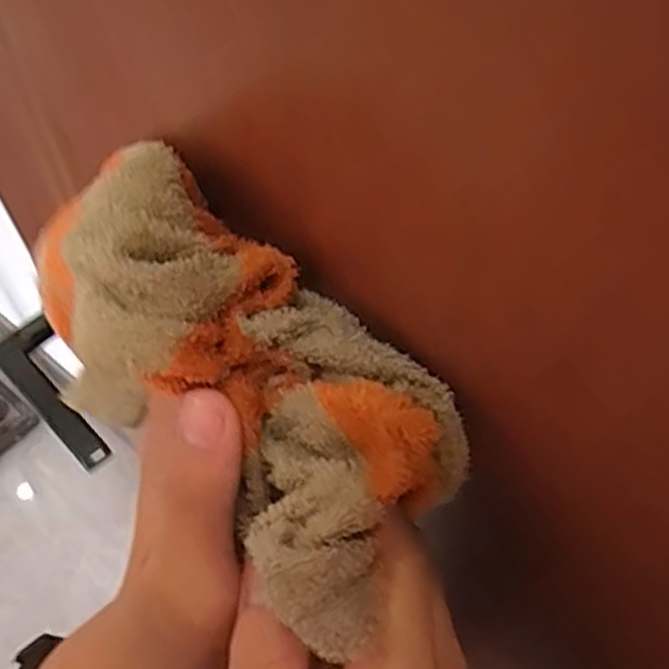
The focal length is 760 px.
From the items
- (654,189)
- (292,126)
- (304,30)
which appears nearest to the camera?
(304,30)

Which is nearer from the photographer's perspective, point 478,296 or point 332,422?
point 332,422

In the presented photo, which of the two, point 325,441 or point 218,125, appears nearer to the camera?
point 325,441

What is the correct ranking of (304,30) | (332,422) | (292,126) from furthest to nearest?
1. (292,126)
2. (304,30)
3. (332,422)

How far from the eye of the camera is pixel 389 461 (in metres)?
0.199

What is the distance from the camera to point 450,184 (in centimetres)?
77.5

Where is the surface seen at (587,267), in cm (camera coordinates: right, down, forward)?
(26.9, -7.1, 81.4)

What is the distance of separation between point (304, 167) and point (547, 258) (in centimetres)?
28.3

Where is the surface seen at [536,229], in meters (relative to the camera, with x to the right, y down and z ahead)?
(0.212, -0.110, 0.803)

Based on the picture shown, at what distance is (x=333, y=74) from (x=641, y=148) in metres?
0.337

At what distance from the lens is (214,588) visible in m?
0.219

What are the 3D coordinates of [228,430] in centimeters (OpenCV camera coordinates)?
(-2.9, 2.6, 20.9)

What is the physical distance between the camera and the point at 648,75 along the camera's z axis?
74.3cm

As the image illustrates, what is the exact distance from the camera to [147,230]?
0.208 metres

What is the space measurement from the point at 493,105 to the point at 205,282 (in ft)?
1.958

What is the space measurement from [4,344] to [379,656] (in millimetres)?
460

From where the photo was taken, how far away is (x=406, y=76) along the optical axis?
0.684m

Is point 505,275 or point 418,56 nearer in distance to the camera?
point 418,56

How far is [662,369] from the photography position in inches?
32.22

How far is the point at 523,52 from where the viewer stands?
2.328 feet

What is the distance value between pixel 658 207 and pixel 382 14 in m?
0.366

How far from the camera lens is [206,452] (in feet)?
0.685

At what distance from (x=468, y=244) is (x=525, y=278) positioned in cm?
7.4
